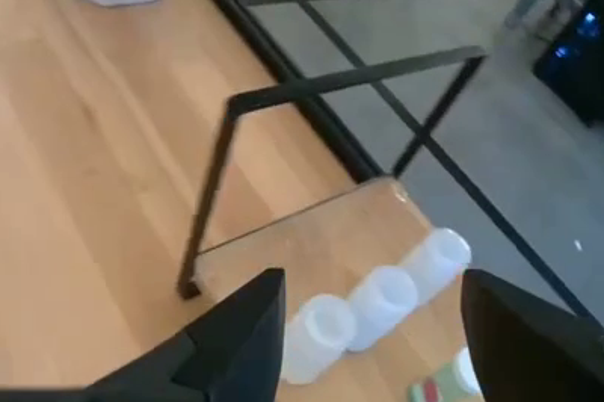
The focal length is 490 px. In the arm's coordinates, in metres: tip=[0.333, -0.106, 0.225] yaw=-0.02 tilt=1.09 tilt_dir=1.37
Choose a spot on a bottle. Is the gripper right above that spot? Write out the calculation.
Bottle: pixel (381, 298)
Spot straight below the gripper: below the picture
Error right in the picture ≈ 0.069 m
Error up in the picture ≈ 0.089 m
Picture right, in the arm's axes = (cos(yaw), sin(yaw)) = (cos(-0.02), sin(-0.02)) = (1.000, -0.020)
Picture up, in the arm's axes = (-sin(yaw), cos(yaw)) = (0.020, 1.000)
Move = error right · picture right + error up · picture up = 0.069 · (1.000, -0.020) + 0.089 · (0.020, 1.000) = (0.071, 0.088) m
Goal = tip + move = (0.333, -0.106) + (0.071, 0.088) = (0.404, -0.018) m
Distance to move = √(0.071² + 0.088²) = 0.113 m
Lined up (within 0.02 m)? 0.113 ≥ 0.02, so no
